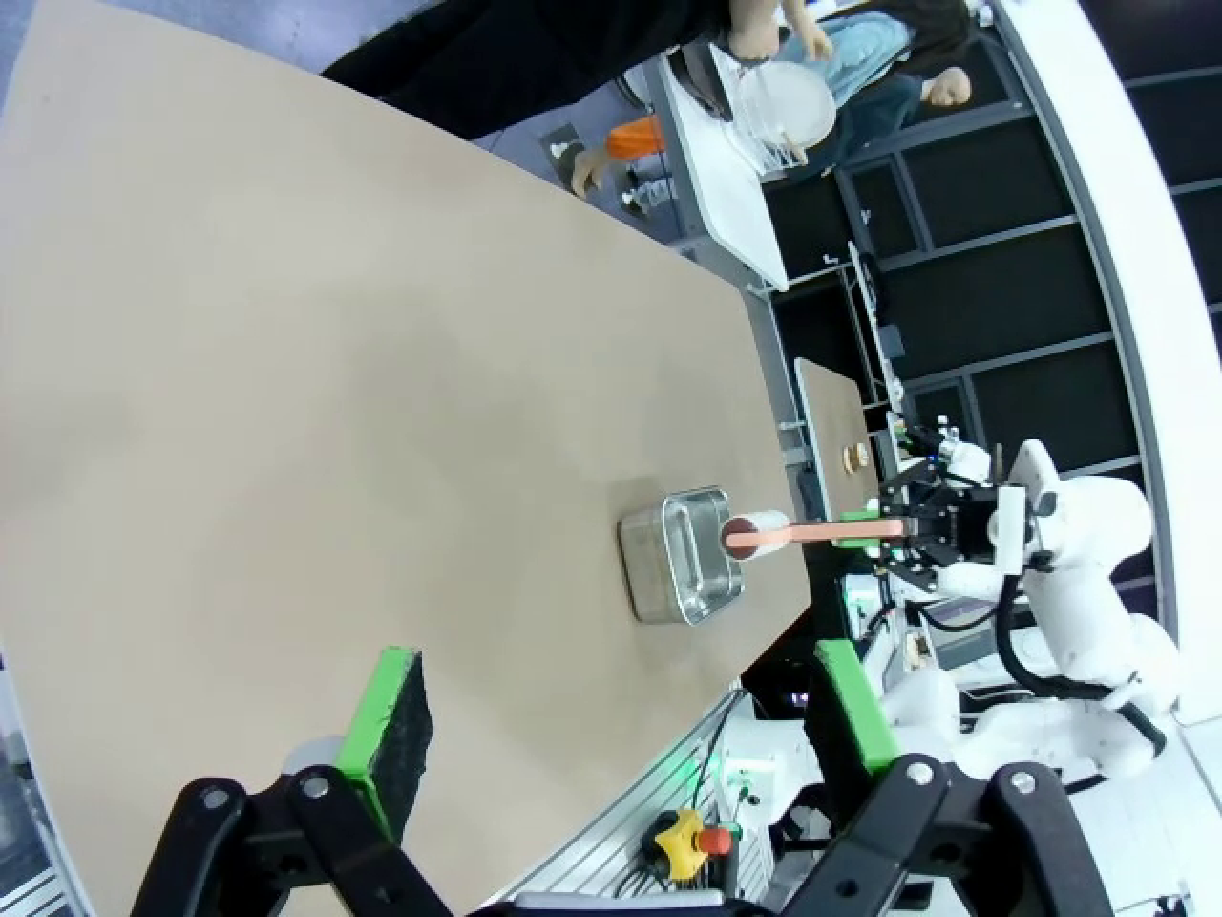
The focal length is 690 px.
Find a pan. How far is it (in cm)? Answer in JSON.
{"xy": [669, 564], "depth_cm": 61.5}
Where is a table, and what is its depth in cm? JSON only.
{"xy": [287, 384], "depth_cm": 36.9}
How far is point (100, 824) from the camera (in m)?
0.216
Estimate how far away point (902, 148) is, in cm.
396.1
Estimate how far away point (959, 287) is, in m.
3.918
